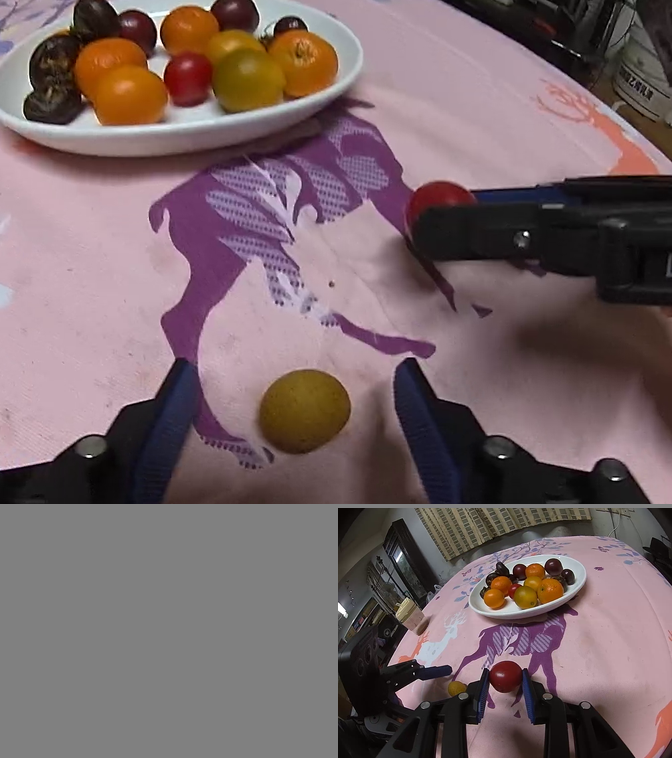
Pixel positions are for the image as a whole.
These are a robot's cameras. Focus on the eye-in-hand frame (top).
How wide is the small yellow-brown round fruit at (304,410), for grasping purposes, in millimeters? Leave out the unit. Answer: 29
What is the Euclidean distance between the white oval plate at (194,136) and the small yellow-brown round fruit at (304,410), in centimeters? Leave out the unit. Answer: 12.4
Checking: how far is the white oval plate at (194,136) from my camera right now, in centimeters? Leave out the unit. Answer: 17.2
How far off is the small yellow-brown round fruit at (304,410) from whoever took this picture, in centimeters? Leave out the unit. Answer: 11.3
